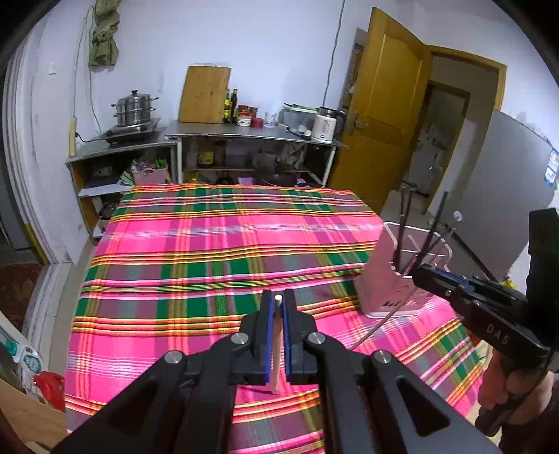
Pixel column 334, row 342 is how far from the camera (meters)? Tell me briefly.
Answer: 0.075 m or so.
distance camera the cutting board near column 204, row 94
I need it in meters. Tell me briefly.
Answer: About 1.176 m.
Tell me the distance from the viewpoint to the steel counter near column 245, row 131. I need it in meters. Tell me briefly.
Answer: 1.197 m from the camera.
Give me the direct distance from the holder near column 384, row 279 to the cutting board near column 204, row 94. I need it in meters. Tell me briefly.
Answer: Roughly 1.525 m.
Range to pixel column 242, row 144 (meters)? Answer in a sentence.
Answer: It's roughly 1.454 m from the lens.
Please tell me the depth of the holder near column 384, row 279 as seen from the camera. I need it in meters. Tell me briefly.
Answer: 0.303 m, roughly.
